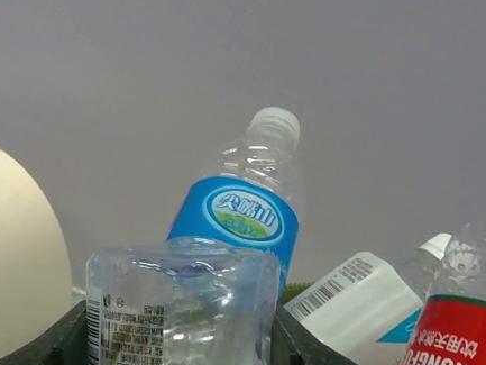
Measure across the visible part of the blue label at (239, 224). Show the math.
Actual span ≈ 5.9 cm
Edge pixels: (185, 199), (293, 249)
Span in pixels = √((293 - 185)² + (249 - 199)²) = 119 px
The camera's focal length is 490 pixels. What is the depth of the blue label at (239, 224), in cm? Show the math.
Depth = focal length × actual span / span in pixels = 490 × 5.9 / 119 = 24.3 cm
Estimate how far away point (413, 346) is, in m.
0.17
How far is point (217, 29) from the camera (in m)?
0.43
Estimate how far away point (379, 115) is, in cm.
41.3
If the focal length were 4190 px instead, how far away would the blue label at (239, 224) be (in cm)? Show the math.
Depth = focal length × actual span / span in pixels = 4190 × 5.9 / 119 = 207.7 cm
